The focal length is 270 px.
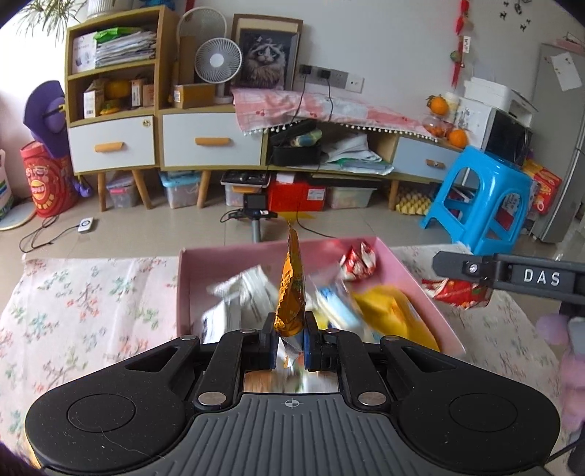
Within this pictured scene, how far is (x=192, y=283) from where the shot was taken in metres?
0.295

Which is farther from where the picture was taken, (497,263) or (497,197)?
(497,197)

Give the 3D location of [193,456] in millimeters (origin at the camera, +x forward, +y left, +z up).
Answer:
(39, 19, -39)

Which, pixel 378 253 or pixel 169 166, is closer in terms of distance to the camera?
pixel 378 253

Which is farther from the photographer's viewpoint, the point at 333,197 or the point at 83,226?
the point at 333,197

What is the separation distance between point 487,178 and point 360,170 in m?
0.521

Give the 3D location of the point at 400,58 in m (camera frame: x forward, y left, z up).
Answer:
(1.011, -0.526, 0.952)

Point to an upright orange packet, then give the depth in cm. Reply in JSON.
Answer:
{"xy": [291, 293], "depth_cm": 11.5}

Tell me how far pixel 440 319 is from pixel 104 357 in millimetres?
344

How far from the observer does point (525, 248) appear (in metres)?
1.295

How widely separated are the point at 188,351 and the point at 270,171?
40.16 inches

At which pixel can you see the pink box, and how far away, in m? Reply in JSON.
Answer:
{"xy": [402, 275], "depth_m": 0.309}

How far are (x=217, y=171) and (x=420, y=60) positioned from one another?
114.7cm

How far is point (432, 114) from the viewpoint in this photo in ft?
3.783

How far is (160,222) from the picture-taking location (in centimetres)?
95.8

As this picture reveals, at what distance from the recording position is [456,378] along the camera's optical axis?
6.0cm

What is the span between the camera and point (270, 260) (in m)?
0.321

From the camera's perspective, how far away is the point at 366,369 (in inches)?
2.83

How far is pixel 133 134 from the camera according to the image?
0.774 meters
